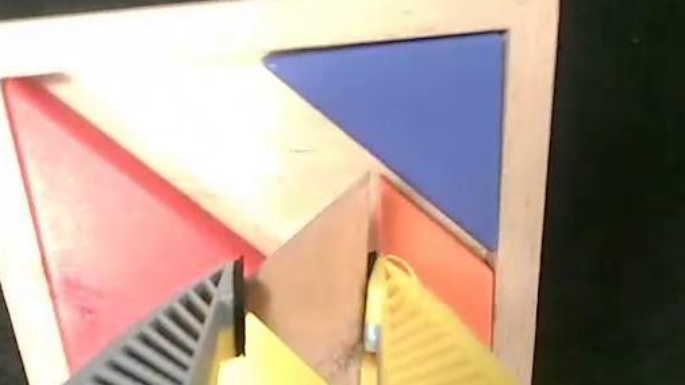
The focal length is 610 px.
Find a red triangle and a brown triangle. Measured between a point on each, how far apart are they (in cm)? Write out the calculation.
Red triangle: pixel (124, 242), depth ≈ 13.4 cm
Brown triangle: pixel (307, 291), depth ≈ 12.0 cm
Gap in the image plane ≈ 4.0 cm
Depth gap = 13.4 - 12.0 = 1.4 cm
Distance = sqrt(gap in the image plane^2 + depth gap^2) = sqrt(4.0^2 + 1.4^2) = 4.2 cm
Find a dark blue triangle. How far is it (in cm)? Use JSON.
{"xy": [422, 100], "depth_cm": 12.9}
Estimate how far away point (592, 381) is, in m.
0.155
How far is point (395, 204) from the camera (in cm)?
13.6
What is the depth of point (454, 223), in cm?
13.9
